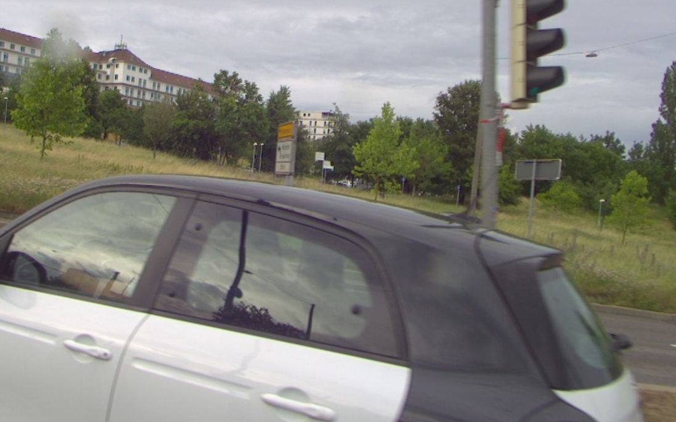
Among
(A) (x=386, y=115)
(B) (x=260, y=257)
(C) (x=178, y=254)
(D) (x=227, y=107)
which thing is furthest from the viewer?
(D) (x=227, y=107)

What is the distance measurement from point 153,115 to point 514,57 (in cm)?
5198

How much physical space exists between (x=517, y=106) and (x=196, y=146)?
71.3 meters

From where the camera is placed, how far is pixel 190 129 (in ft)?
231

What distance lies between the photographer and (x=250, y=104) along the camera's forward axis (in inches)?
2789

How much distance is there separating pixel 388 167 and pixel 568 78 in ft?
116

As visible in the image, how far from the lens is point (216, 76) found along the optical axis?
72444mm

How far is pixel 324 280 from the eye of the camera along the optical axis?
10.3ft

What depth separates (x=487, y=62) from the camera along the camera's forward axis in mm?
4881

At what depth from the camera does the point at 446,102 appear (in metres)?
74.6

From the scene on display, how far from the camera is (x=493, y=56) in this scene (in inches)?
192

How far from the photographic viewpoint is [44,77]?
32.2m

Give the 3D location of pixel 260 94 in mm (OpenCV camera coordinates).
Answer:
(-9511, -13698, 73442)

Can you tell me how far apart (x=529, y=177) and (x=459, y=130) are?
5470 centimetres

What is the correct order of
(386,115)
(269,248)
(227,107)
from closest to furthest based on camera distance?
(269,248), (386,115), (227,107)

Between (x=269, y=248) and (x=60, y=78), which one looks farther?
(x=60, y=78)

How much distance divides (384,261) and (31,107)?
34416 millimetres

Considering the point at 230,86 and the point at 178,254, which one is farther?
the point at 230,86

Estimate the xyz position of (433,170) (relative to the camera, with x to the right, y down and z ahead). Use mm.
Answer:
(9482, -4022, 64242)

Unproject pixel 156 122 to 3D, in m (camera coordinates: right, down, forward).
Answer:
(-16.47, -7.80, 53.71)

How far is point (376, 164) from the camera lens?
40962mm

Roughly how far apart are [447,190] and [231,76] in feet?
93.4

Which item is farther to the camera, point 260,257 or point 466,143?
point 466,143
